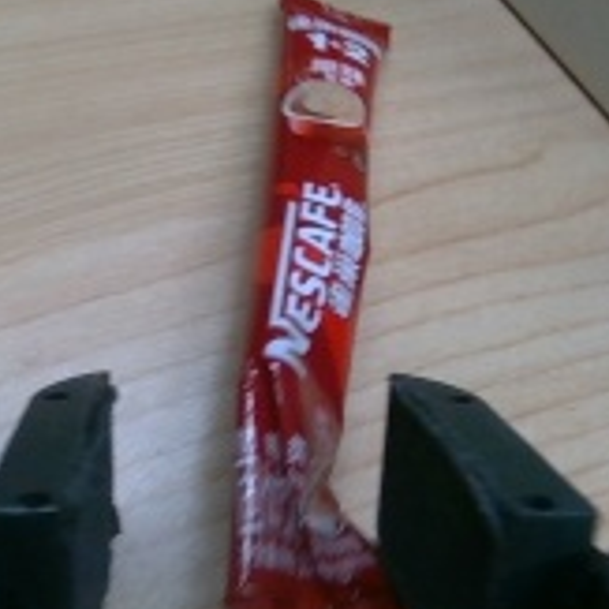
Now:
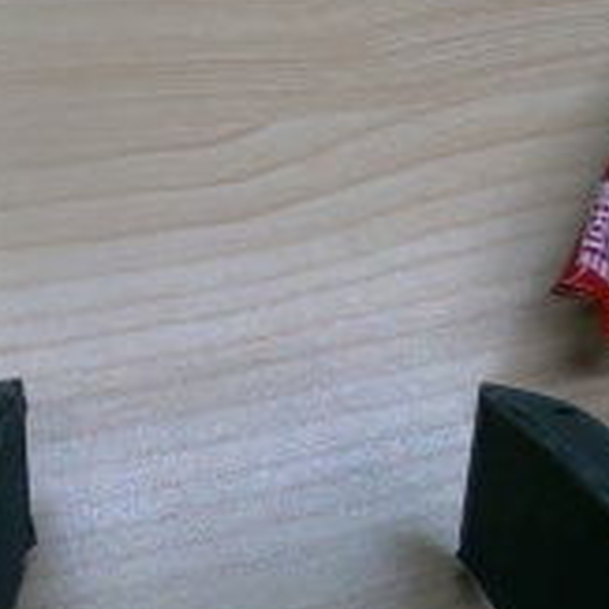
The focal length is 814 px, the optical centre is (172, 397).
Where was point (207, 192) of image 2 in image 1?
out of view
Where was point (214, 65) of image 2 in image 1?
out of view
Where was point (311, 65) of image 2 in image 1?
out of view
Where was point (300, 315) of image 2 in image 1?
out of view
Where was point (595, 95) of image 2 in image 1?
[176, 238]
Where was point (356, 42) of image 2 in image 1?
out of view
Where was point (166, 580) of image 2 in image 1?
out of view
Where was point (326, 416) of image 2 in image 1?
out of view
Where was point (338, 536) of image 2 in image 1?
out of view
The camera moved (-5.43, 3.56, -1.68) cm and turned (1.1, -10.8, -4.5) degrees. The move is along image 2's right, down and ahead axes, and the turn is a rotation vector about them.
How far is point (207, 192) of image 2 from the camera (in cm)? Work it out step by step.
Match in image 1: out of view, so can't triangulate
Estimated depth ≈ 14.2 cm
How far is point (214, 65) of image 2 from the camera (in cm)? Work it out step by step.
Match in image 1: out of view, so can't triangulate
Estimated depth ≈ 15.9 cm
